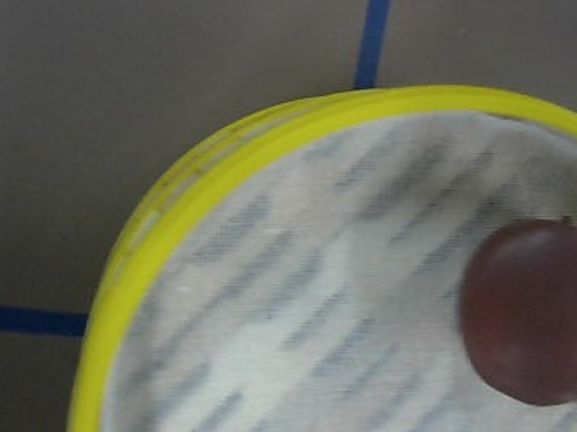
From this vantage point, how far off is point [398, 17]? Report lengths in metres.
Close to 0.343 metres.
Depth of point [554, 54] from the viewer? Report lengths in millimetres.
Roughly 359 millimetres.
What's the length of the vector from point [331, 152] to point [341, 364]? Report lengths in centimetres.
They're about 7.4 centimetres apart.
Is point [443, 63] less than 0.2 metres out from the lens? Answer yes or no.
no
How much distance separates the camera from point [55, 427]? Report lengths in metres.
I'd estimate 0.337 metres.
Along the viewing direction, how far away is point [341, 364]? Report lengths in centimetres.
Looks like 26.4 centimetres.
